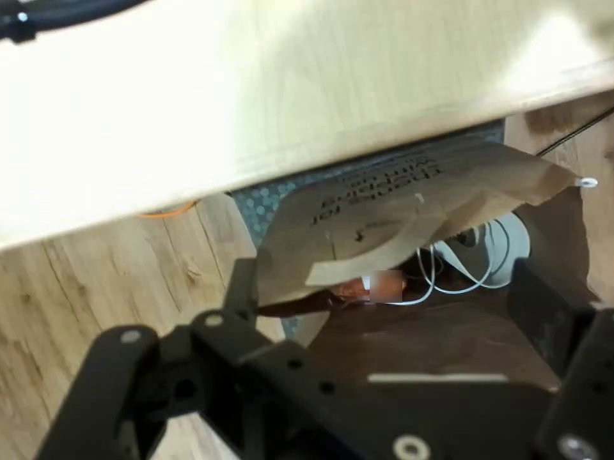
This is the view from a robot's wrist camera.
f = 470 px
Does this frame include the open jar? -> Nope.
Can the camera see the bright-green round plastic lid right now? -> Nope.
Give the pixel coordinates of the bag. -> column 373, row 204
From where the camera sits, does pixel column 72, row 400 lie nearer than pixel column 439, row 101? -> Yep.
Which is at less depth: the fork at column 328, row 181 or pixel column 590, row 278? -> I can't answer that: there isn't a fork in the photo.
